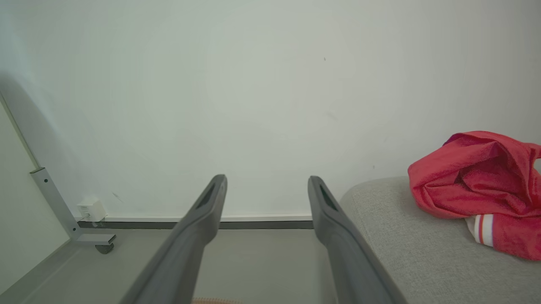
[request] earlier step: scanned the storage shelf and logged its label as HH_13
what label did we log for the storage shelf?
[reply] it was HH_13
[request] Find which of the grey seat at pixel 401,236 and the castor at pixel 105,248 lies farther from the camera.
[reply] The castor.
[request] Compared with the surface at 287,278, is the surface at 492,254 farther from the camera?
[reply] No.
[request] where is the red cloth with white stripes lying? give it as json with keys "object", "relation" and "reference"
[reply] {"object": "red cloth with white stripes", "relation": "on", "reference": "grey padded surface"}
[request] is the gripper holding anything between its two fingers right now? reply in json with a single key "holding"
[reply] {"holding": "no"}
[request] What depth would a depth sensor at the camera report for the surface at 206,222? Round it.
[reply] ~3 in.
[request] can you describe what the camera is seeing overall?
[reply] two grey gripper fingers point toward a plain white wall with a dark strip along its base and a grey floor. on the right there's a grey padded surface with some bunched-up fabric lying on it. on the left you can see part of a white panel on a metal leg with a wheel.
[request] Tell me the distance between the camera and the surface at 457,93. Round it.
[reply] ~22 in.
